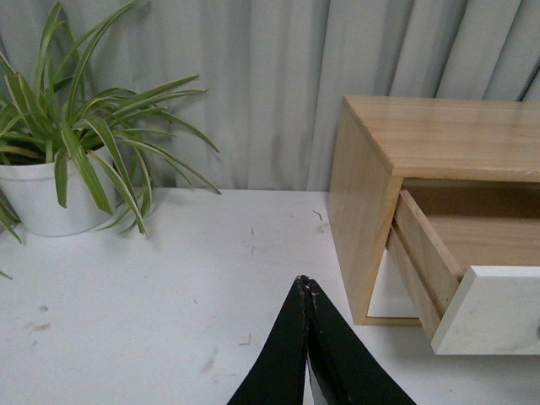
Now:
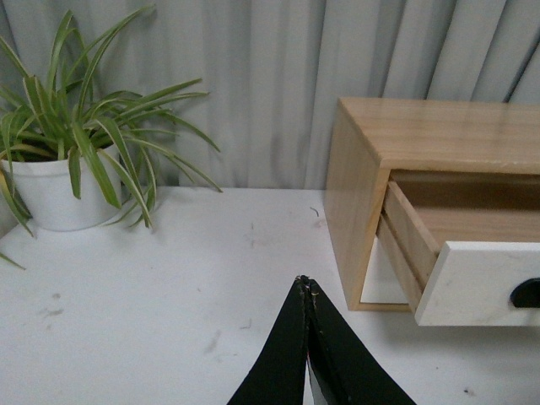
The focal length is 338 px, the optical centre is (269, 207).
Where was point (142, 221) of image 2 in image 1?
[136, 226]
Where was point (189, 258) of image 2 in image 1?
[185, 266]
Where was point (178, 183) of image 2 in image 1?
[175, 184]
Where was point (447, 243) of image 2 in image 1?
[472, 268]
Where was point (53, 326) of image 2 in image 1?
[39, 342]
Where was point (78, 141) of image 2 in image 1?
[67, 142]
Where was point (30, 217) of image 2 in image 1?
[19, 221]
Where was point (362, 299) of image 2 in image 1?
[369, 313]
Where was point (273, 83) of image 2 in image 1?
[275, 80]
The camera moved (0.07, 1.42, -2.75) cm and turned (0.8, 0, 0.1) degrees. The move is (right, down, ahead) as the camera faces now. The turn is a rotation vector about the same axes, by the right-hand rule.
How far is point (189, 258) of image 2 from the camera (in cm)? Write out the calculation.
Same point in image 1: (185, 266)
Lens distortion: small
Corrected for the turn = (185, 266) rotated by (-0.8, 0, -0.1) degrees = (185, 271)
Shift in y = 271 − 258 = 13 px
Pixels from centre = 271 − 207 = 64 px
Depth = (focal length × move down − pixels from centre × move ahead) ÷ shift = (338 × 1.42 − 64 × (-2.75)) ÷ 13 = (479.96 − (-176)) ÷ 13 = 655.96 ÷ 13 = 50.5 cm
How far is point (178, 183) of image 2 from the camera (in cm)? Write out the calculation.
Same point in image 1: (175, 184)
Lens distortion: small
Corrected for the turn = (175, 184) rotated by (-0.8, 0, -0.1) degrees = (175, 189)
Shift in y = 189 − 183 = 6 px, too small to triangulate
Depth ≈ 69.5 cm
